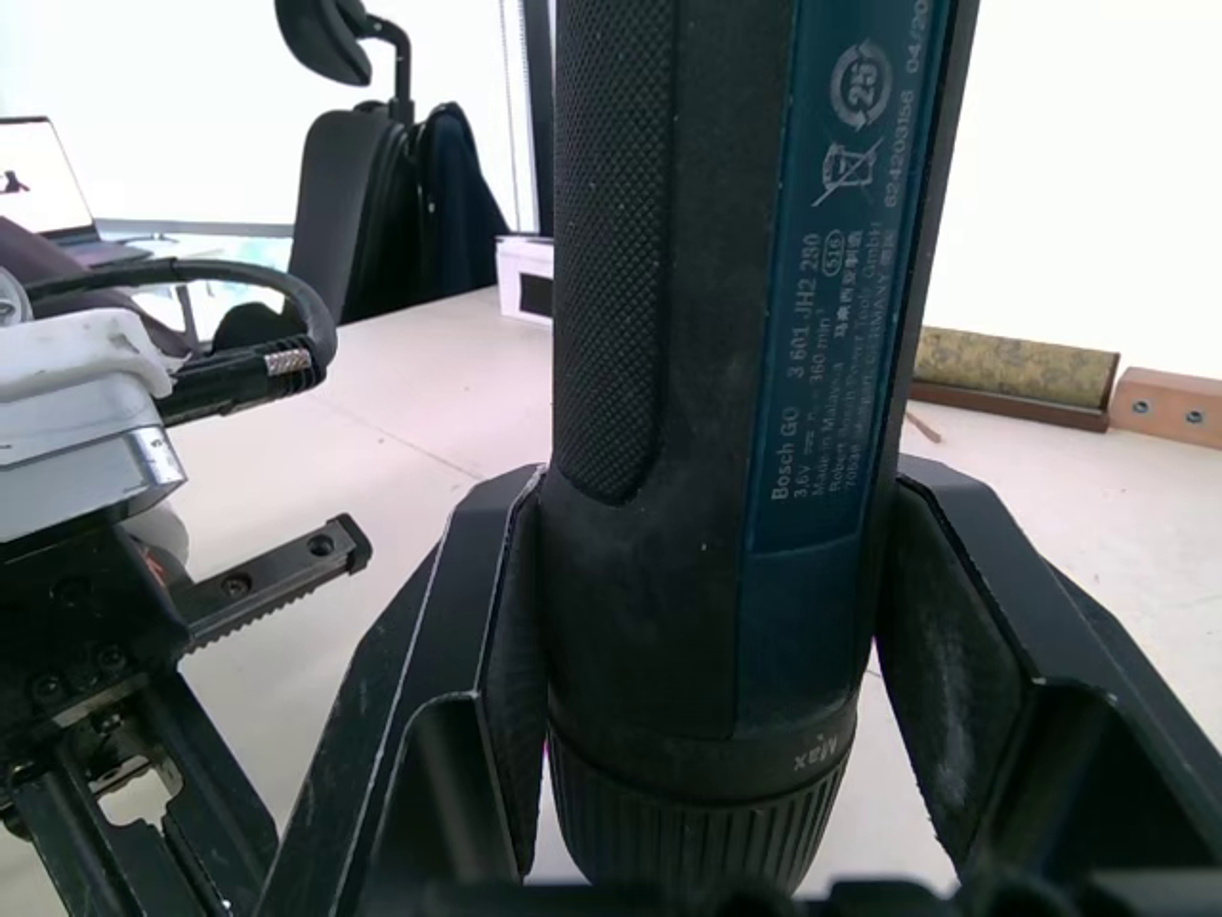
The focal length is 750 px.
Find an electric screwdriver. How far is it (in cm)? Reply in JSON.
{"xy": [749, 220], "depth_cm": 5.9}
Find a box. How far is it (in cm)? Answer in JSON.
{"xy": [524, 256], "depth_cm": 71.8}
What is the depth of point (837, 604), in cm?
7.3
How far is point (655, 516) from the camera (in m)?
0.069
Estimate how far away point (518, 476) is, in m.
0.088
